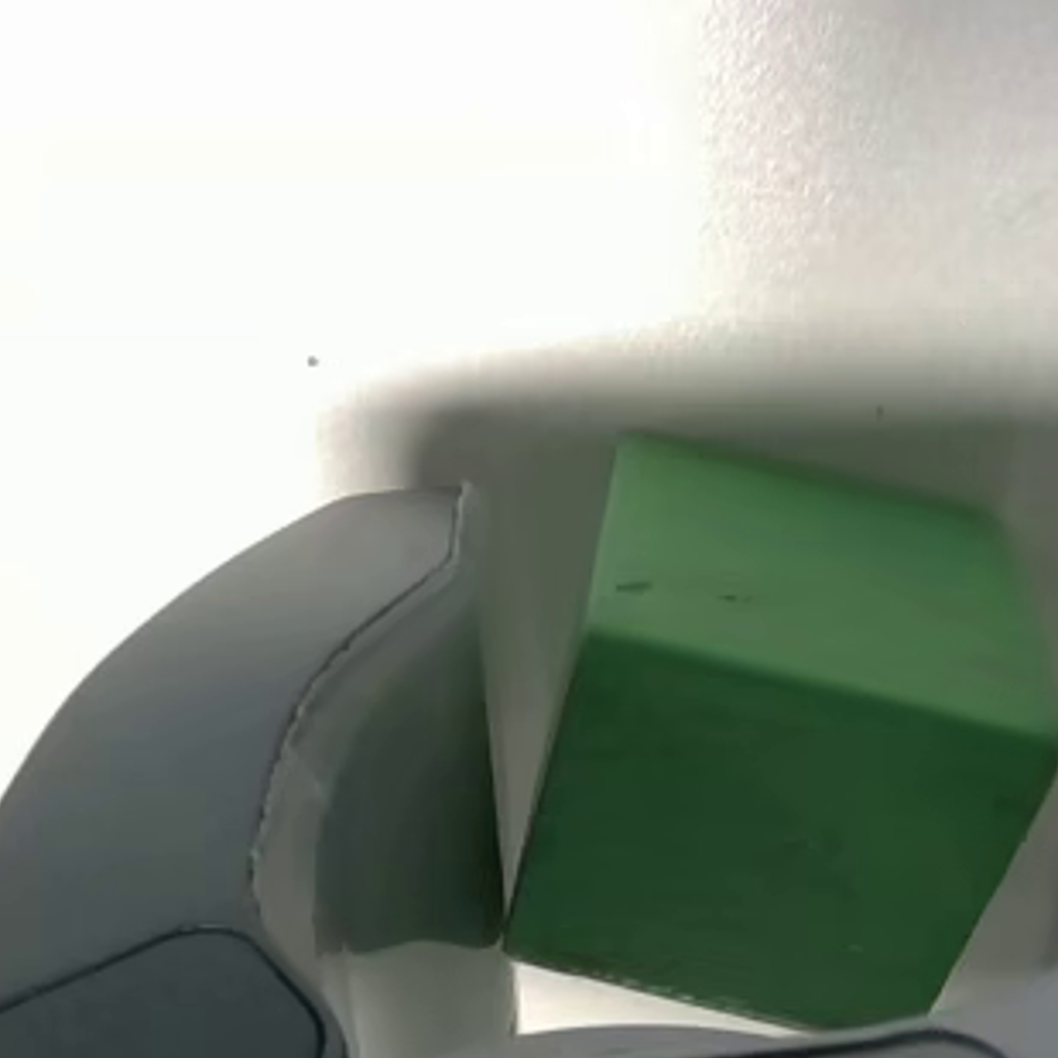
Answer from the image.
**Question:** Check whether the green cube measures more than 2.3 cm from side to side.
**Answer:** yes

